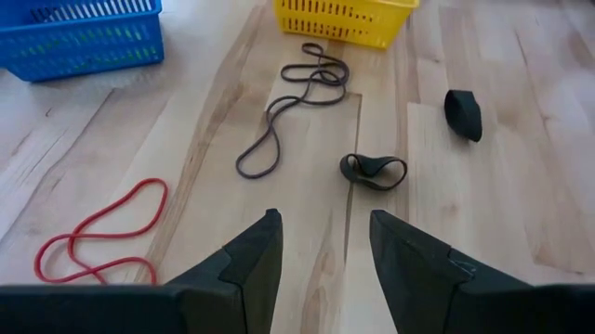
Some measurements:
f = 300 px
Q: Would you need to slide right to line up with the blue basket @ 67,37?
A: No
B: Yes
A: A: No
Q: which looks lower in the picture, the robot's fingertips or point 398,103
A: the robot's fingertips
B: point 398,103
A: A: the robot's fingertips
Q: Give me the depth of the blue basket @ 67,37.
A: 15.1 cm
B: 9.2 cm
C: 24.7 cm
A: C: 24.7 cm
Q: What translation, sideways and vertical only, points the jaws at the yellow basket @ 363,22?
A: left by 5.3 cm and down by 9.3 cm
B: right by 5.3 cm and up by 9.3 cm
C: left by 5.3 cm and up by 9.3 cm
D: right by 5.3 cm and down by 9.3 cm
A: B: right by 5.3 cm and up by 9.3 cm
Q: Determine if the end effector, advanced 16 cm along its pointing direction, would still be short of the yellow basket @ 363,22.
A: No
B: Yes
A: B: Yes
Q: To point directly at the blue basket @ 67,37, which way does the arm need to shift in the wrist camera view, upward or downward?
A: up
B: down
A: A: up
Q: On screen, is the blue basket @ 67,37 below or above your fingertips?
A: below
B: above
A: B: above
